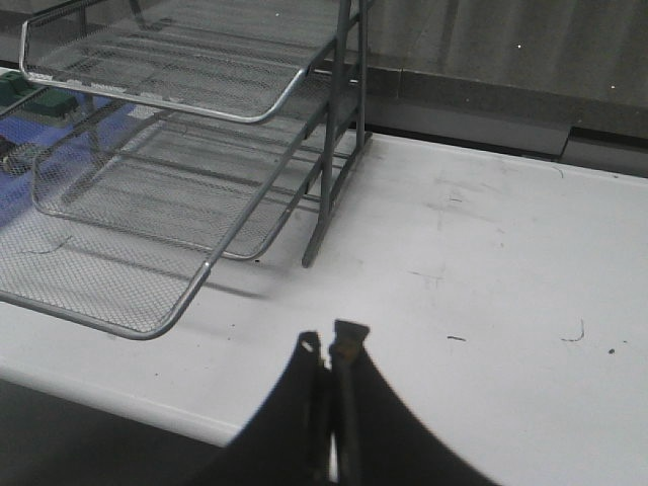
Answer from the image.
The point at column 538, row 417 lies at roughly 37.2 cm from the camera.
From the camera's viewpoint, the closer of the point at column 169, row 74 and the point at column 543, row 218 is the point at column 169, row 74.
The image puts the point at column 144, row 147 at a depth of 62.5 cm.
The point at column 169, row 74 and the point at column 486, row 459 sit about 40.1 cm from each other.
